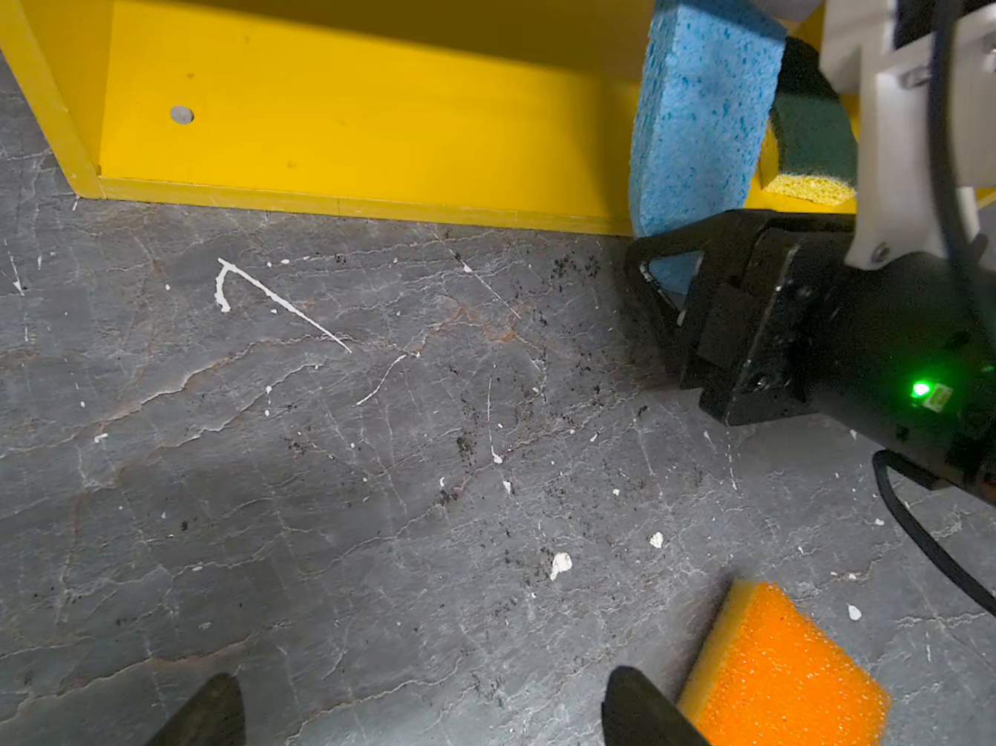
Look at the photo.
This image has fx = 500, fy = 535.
In a coordinate system for this image where y increases upward, would the blue sponge located at [717, 44] get a lower y value than the rectangular orange foam sponge located at [781, 699]?
no
With the picture turned half a revolution, where would the gripper lie relative to the rectangular orange foam sponge located at [781, 699], right or left?
right
Which of the rectangular orange foam sponge located at [781, 699] or the green sponge located at [810, 164] could the wrist camera touch with a longer straight move?
the green sponge
As the wrist camera sees it, which direction, right or left, brings the gripper toward contact with the rectangular orange foam sponge located at [781, 699]?
right
After a pan to centre the blue sponge located at [717, 44] that goes twice as far as needed, on which side of centre does the blue sponge located at [717, 44] end up, left or right?
left
If a sonar at the camera pinged, whose echo would come back last, the rectangular orange foam sponge located at [781, 699] or the green sponge located at [810, 164]?
the green sponge
